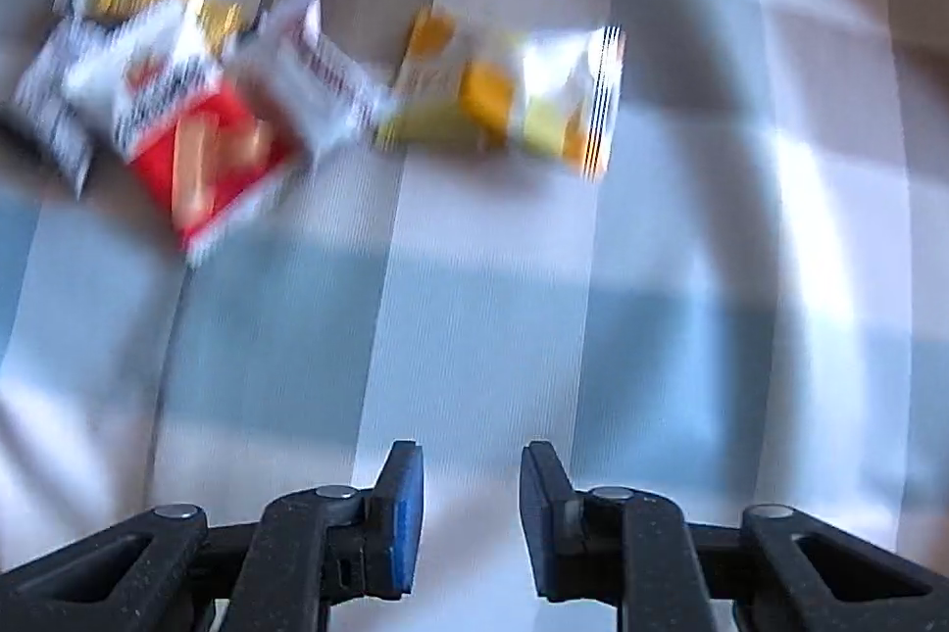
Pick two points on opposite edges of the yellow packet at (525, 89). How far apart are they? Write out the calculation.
Real size: about 7.5 cm
Edges: (399, 70), (617, 104)
Size in the image = sqrt((617 - 399)^2 + (104 - 70)^2) = 221 px
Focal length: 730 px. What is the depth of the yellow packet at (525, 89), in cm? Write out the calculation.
Depth = focal length * real size / size in the image = 730 * 7.5 / 221 = 24.8 cm
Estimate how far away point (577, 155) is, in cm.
22.8
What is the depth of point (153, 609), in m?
0.07
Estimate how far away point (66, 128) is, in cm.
21.7
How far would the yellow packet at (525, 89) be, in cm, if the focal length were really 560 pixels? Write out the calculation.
Depth = focal length * real size / size in the image = 560 * 7.5 / 221 = 19.0 cm
